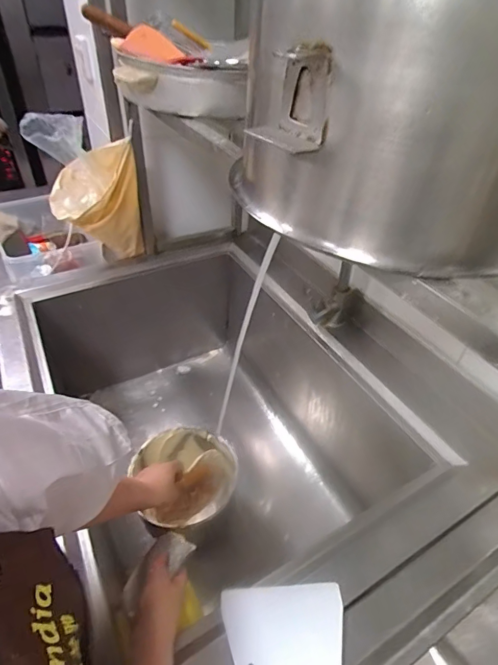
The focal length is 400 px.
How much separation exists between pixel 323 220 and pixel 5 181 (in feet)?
7.91

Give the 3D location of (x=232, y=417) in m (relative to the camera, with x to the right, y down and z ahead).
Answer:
(-0.052, 0.269, 1.278)

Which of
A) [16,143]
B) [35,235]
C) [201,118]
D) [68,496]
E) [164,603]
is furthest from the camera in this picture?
[16,143]

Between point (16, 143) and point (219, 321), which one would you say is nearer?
point (219, 321)

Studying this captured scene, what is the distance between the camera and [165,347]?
127.0 cm

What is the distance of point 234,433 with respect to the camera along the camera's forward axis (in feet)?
4.13

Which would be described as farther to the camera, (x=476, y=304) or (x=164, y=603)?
(x=164, y=603)

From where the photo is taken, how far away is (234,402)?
128.2cm

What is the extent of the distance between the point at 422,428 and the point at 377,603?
0.32m

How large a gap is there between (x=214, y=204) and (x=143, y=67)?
59.2cm

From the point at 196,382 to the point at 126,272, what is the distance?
1.379ft

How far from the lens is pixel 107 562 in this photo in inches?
36.13

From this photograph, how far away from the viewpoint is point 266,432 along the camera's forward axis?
1.21 meters

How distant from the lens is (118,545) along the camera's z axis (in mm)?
924

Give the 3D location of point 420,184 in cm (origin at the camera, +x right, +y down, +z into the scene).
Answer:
(15.6, -13.4, 36.7)

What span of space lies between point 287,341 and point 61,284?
64.9 cm

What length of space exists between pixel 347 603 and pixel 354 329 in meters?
0.56

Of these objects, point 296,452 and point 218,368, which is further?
point 218,368

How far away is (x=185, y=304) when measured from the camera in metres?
1.19

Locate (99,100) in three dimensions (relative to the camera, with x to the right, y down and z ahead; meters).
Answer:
(-0.415, -0.643, 1.122)

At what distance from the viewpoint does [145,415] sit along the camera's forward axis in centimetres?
118.4

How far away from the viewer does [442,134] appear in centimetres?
34.0

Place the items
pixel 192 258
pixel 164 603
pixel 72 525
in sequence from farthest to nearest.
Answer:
pixel 192 258 → pixel 164 603 → pixel 72 525
